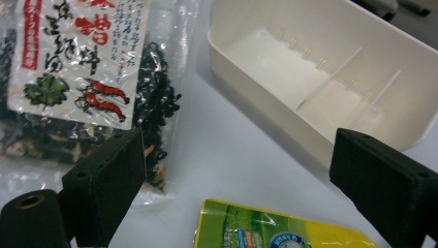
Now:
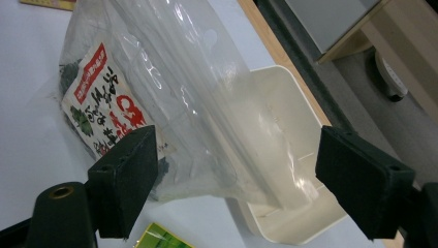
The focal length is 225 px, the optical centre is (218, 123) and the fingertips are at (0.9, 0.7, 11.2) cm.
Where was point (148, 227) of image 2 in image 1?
[202, 207]
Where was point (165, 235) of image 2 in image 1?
[229, 209]
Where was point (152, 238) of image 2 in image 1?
[213, 217]
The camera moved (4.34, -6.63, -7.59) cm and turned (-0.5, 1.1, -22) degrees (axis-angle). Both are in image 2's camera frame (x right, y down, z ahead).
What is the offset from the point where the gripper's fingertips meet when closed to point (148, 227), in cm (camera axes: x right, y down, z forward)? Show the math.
Match in image 1: (202, 207)
Lens distortion: small
Corrected for the turn = (202, 207) rotated by (0.5, -1.1, 22) degrees = (168, 192)
Parallax in y = 192 - 227 = -35 px
Pixels from centre = 192 - 123 = 69 px
Depth = (focal length * move down - pixels from centre * move ahead) / parallax = (225 * (-6.63) - 69 * (-7.59)) / (-35) = (-1491.75 - (-523.71)) / (-35) = -968.04 / (-35) = 27.7 cm
Right of the camera ~ -8.7 cm
Down from the camera ~ 12.9 cm
Offset = (right, down, depth) - fingertips = (-8.7, 12.9, 27.7) - (0.9, 0.7, 11.2) = (-9.6, 12.2, 16.5) cm
Between the fingers? no
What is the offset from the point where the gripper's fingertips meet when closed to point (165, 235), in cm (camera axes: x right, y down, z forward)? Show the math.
Match in image 1: (229, 209)
Lens distortion: small
Corrected for the turn = (229, 209) rotated by (0.5, -1.1, 22) degrees = (192, 204)
Parallax in y = 204 - 235 = -31 px
Pixels from centre = 204 - 123 = 81 px
Depth = (focal length * move down - pixels from centre * move ahead) / parallax = (225 * (-6.63) - 81 * (-7.59)) / (-31) = (-1491.75 - (-614.79)) / (-31) = -876.96 / (-31) = 28.3 cm
Right of the camera = (x - centre x) * depth / focal length = (165 - 218) * 28.3 / 225 = -6.7 cm
Down from the camera = (y - centre y) * depth / focal length = (235 - 123) * 28.3 / 225 = 14.1 cm
Offset = (right, down, depth) - fingertips = (-6.7, 14.1, 28.3) - (0.9, 0.7, 11.2) = (-7.6, 13.4, 17.1) cm
Between the fingers? no
